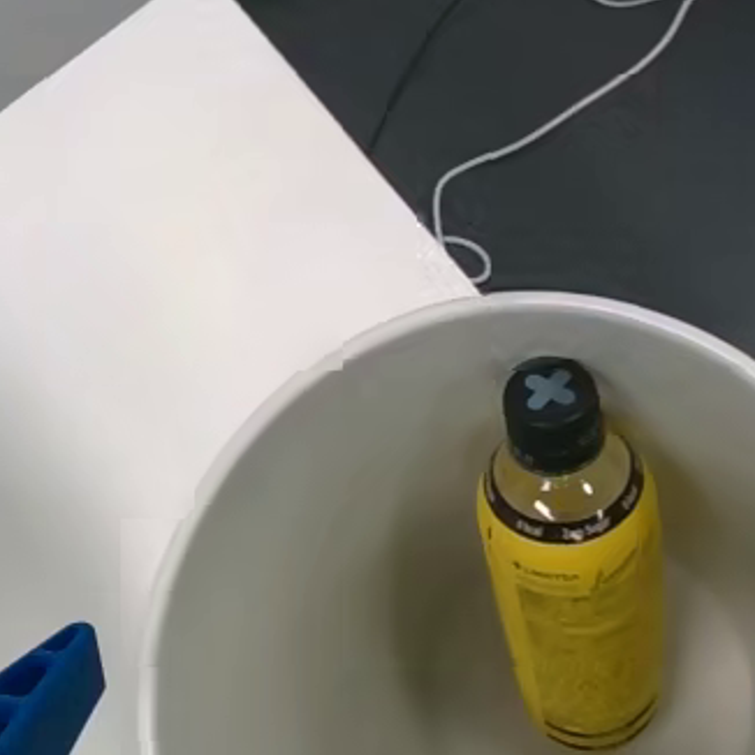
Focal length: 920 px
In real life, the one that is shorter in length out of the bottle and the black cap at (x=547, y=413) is the black cap.
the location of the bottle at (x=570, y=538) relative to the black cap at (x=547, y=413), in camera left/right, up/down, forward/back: 1.0 cm to the right, 4.1 cm down and 1.8 cm forward
